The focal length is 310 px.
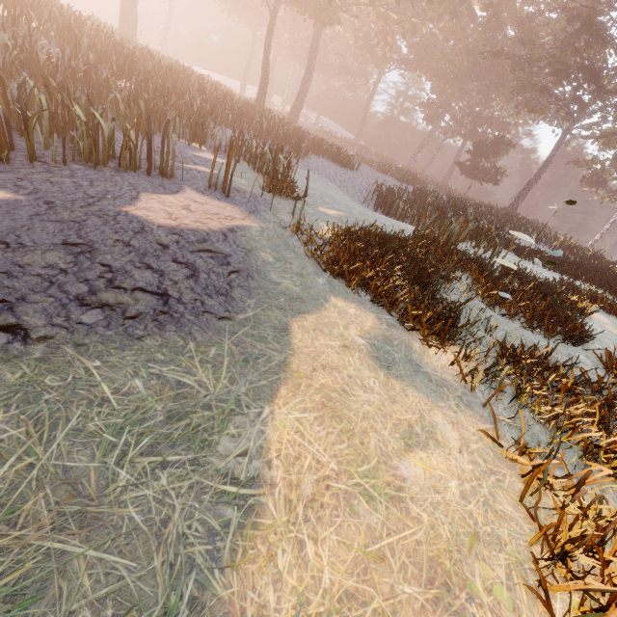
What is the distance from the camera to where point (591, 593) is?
7.25ft

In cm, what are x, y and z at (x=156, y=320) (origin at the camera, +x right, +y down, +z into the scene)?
(-152, 12, 310)

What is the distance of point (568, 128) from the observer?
3019 centimetres

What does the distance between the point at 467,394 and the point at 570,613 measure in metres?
2.09

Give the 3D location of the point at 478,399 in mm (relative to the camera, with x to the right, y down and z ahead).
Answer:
(2129, 1140, 3859)

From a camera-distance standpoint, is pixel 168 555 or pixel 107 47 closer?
pixel 168 555

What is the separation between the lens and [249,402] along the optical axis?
103 inches

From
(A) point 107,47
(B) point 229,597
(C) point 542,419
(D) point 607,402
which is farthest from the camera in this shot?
(A) point 107,47

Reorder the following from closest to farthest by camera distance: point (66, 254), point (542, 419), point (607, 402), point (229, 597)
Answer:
point (229, 597) → point (66, 254) → point (542, 419) → point (607, 402)

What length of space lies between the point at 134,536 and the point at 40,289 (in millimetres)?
2517

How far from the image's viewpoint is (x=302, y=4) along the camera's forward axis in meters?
30.5

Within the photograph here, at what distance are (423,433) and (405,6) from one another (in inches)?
1851

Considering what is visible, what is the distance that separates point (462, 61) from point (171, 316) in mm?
54524

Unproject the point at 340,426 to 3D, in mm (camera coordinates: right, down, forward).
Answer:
(285, 1042, 2721)

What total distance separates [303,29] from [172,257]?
210 feet

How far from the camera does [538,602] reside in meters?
2.03

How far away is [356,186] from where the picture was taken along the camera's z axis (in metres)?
21.0

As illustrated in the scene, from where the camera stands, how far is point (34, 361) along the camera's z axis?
2.31 meters

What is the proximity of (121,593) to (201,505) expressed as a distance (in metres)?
0.50

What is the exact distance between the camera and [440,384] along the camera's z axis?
12.6 feet

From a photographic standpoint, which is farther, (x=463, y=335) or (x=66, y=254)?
(x=463, y=335)

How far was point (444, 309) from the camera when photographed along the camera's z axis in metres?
5.34
